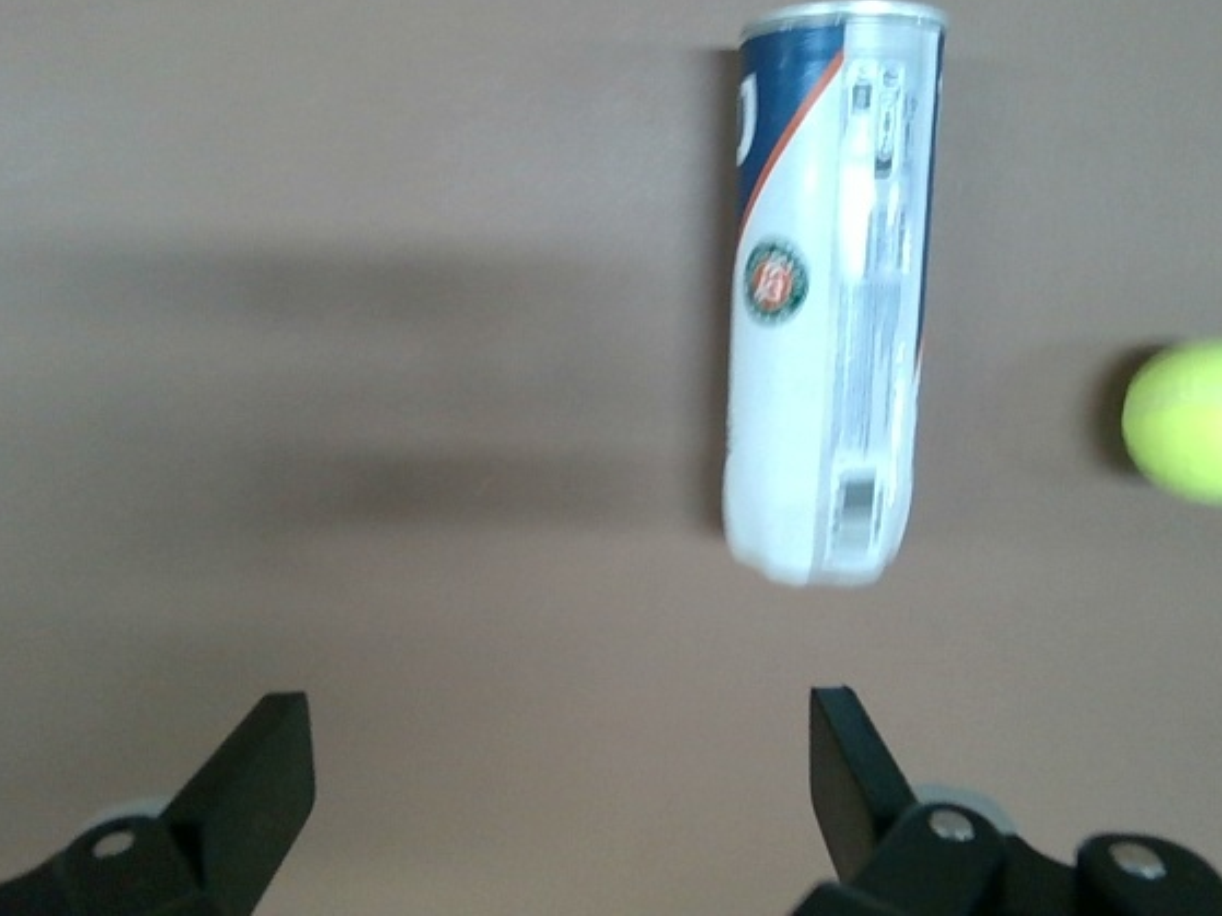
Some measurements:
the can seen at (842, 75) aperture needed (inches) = 2.7
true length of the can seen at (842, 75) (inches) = 8.3
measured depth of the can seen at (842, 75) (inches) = 11.3
